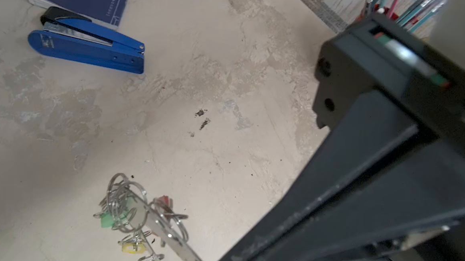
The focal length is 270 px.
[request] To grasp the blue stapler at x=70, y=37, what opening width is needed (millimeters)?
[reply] 57 millimeters
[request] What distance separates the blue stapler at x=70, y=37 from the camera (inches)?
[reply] 14.7 inches
